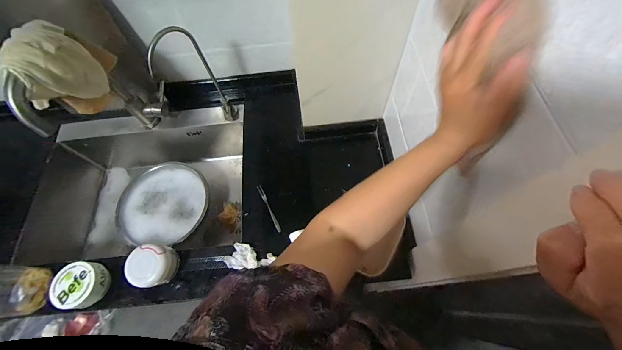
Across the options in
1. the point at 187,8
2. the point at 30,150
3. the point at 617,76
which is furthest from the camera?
the point at 30,150

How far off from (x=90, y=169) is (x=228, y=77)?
61.3 centimetres

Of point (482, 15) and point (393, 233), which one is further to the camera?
point (393, 233)

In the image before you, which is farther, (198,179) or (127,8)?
(198,179)

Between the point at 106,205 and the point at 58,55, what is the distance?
1.716 ft

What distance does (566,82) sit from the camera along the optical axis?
0.676ft

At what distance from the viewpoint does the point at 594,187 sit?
0.159 metres

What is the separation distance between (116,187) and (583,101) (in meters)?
1.078

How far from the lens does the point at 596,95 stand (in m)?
0.186

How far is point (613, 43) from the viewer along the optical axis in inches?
6.78

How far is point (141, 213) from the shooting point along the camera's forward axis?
30.86 inches

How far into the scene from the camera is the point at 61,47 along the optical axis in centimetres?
44.4

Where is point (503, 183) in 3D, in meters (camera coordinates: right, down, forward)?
(0.206, 0.009, 0.283)

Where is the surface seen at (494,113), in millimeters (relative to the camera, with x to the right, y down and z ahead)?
(177, -59, 256)

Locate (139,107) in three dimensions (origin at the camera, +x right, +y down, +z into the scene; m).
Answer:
(-0.480, -0.189, 0.742)

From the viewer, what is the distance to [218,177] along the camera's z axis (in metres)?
0.916

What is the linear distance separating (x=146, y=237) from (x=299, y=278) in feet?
2.263

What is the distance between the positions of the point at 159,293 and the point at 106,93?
0.487 metres

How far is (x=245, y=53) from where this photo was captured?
2.388ft

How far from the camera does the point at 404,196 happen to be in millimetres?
331

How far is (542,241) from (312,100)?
50.6 cm

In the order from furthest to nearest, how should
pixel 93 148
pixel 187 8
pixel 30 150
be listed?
pixel 93 148
pixel 30 150
pixel 187 8

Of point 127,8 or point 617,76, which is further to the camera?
point 127,8
